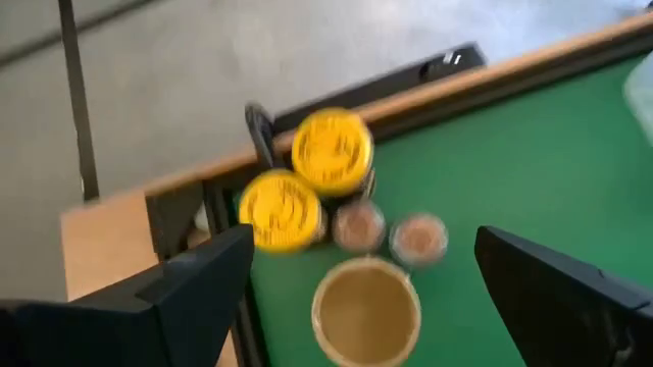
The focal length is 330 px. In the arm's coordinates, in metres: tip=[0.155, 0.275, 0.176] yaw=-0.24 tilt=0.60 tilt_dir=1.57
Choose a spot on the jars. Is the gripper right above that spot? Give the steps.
Jars: at (332, 152)
Spot straight below the gripper: (376, 255)
Gap right in the picture ≈ -0.020 m
Gap up in the picture ≈ 0.058 m
Picture right, in the arm's axes = (cos(yaw), sin(yaw)) = (cos(-0.24), sin(-0.24)) = (0.971, -0.238)
Picture up, in the arm's axes = (-sin(yaw), cos(yaw)) = (0.238, 0.971)
Move = gap right × picture right + gap up × picture up = -0.020 × (0.971, -0.238) + 0.058 × (0.238, 0.971) = (-0.006, 0.061) m
New position = tip + move = (0.155, 0.275) + (-0.006, 0.061) = (0.149, 0.336) m
Length of the move = √((-0.006)² + 0.061²) = 0.061 m
Lined up (within 0.02 m)? 0.061 ≥ 0.02, so no
